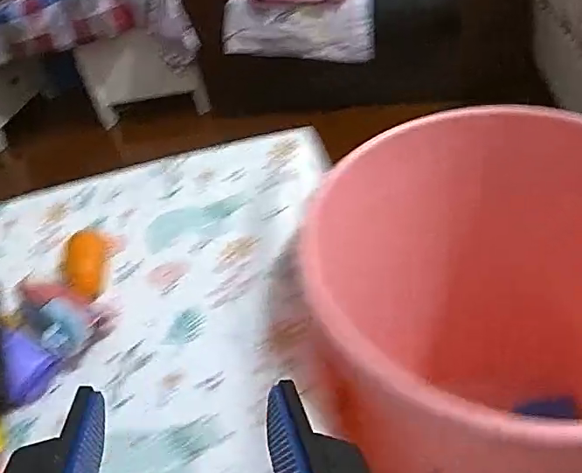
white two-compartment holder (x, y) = Not visible.
pink bucket (x, y) = (522,315)
